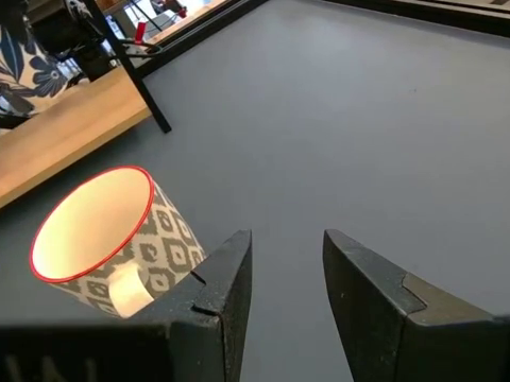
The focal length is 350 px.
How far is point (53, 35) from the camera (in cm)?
52.3
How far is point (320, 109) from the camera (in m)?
0.373
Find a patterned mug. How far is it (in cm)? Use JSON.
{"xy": [109, 213], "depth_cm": 22.3}
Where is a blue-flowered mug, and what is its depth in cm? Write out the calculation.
Position in the image: (13, 63)
Opposite edges: (0, 84), (32, 36)
Apparent size = sqrt((32 - 0)**2 + (84 - 36)**2) = 58 px
Actual size ~ 8.1 cm
Distance from the camera = focal length * actual size / apparent size = 350 * 8.1 / 58 = 48.9 cm
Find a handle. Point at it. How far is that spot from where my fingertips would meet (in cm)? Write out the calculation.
Where the fingertips would meet: pixel (299, 252), depth ~ 10.9 cm
Handle: pixel (131, 297), depth ~ 17.6 cm
Forward = object depth - fingertip depth = 17.6 - 10.9 = 6.7 cm
Right of the fingertips ~ -7.9 cm
Down from the fingertips ~ 3.5 cm
Total distance = sqrt(forward**2 + right**2 + down**2) = sqrt(6.7**2 + (-7.9)**2 + 3.5**2) = 10.9 cm
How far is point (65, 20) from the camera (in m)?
0.522
